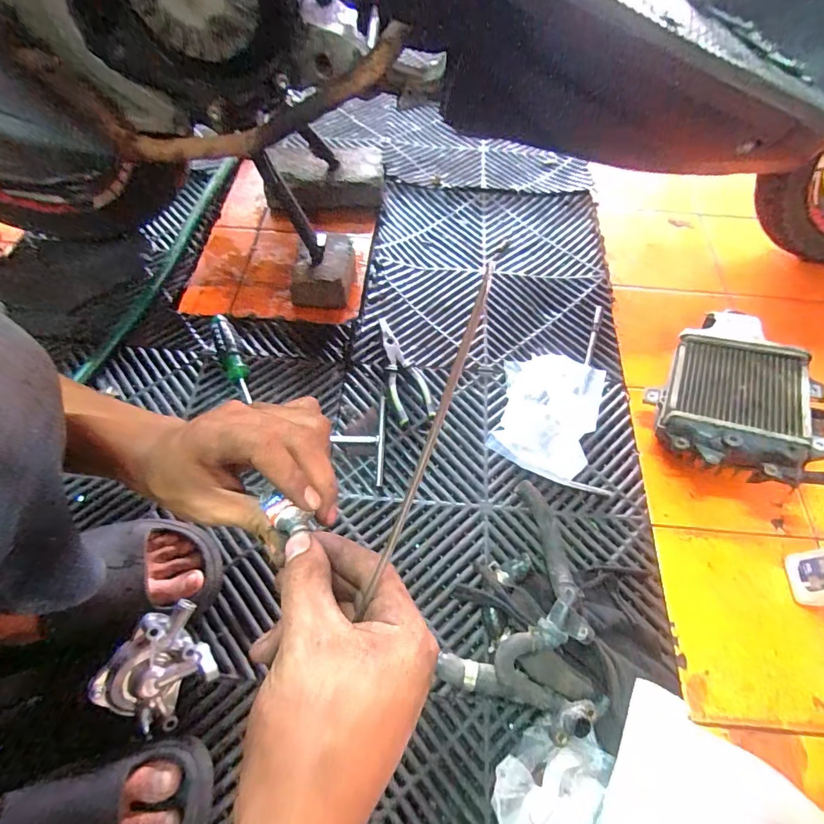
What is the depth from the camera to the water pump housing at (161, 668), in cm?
43.1
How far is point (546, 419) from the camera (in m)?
0.587
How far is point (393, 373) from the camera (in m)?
0.617
